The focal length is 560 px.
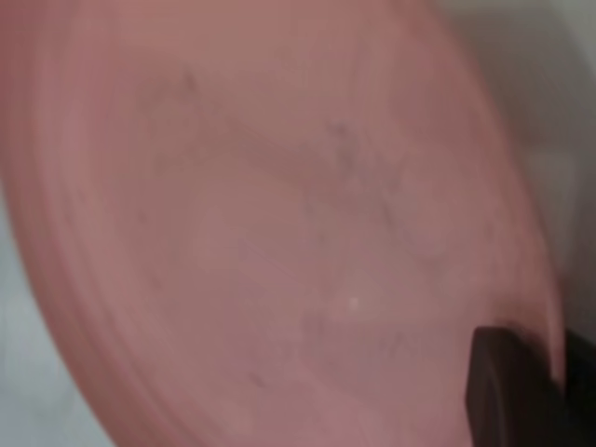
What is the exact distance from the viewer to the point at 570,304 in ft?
0.40

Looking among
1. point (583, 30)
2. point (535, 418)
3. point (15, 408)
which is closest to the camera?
point (535, 418)

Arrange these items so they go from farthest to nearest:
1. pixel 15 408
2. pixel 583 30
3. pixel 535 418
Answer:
pixel 15 408
pixel 583 30
pixel 535 418

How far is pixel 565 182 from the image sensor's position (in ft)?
0.39

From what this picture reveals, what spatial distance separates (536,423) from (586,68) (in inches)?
2.69

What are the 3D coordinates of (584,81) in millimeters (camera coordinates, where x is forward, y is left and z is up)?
(112, -57, 29)

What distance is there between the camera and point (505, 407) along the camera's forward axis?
9.3 cm

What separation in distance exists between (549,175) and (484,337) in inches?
1.46

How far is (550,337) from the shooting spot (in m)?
0.12

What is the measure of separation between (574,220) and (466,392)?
4.5 centimetres

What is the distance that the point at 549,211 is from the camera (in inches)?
4.81

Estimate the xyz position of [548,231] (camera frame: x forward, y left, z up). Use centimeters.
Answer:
(12.3, -5.5, -0.1)

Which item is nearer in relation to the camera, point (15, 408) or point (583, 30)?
point (583, 30)

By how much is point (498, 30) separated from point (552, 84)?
0.054 ft

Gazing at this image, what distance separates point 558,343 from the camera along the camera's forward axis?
0.12 metres

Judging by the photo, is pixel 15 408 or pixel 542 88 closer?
pixel 542 88

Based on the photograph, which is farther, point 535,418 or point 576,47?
point 576,47

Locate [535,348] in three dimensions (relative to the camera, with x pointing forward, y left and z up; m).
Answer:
(0.122, -0.052, -0.026)

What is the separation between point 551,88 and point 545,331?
0.166 ft

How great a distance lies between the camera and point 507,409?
0.302 feet

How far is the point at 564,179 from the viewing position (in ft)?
0.39

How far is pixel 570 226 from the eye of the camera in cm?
12.0
